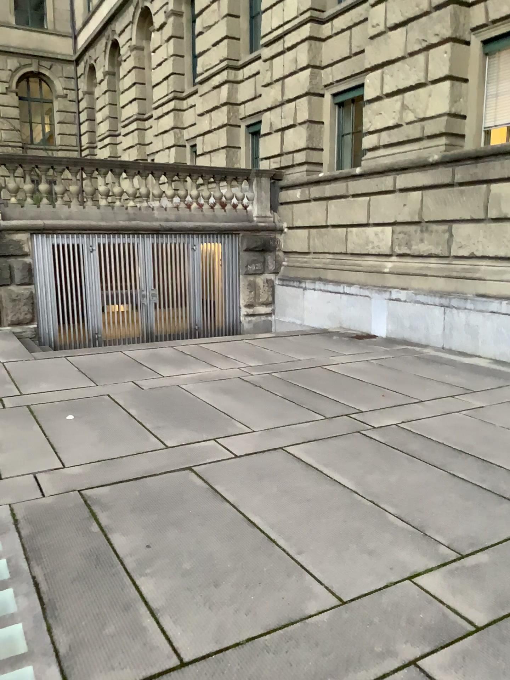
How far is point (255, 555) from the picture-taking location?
2766 mm

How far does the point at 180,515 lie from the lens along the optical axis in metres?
3.16

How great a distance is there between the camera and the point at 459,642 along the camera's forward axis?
2172 mm

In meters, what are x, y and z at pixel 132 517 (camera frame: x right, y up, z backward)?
(-0.67, -1.03, -3.12)

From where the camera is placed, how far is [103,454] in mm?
4023

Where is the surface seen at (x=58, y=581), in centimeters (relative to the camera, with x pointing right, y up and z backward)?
(-88, -112, -253)

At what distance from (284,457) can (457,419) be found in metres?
1.67

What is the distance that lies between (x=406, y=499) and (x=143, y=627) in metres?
1.75

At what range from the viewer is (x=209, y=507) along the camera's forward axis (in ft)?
10.7

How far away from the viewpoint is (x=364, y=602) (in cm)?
241

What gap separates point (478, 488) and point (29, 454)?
303 centimetres

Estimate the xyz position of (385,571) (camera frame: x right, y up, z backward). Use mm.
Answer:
(613, -1115, -2635)

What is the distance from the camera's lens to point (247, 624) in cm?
227

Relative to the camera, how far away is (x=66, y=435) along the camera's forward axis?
4375 millimetres

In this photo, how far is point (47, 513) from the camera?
10.3ft

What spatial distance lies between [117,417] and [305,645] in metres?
3.04
